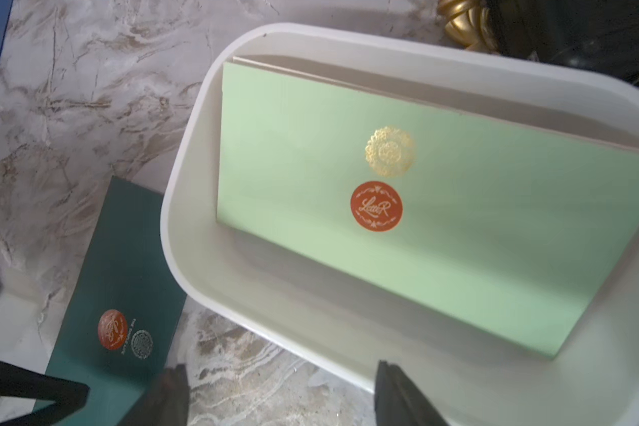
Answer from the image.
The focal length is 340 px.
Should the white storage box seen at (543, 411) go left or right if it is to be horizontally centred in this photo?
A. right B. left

B. left

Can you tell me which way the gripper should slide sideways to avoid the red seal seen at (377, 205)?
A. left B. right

A. left

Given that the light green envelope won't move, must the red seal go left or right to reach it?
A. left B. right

B. right

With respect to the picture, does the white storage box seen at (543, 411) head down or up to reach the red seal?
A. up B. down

A. up

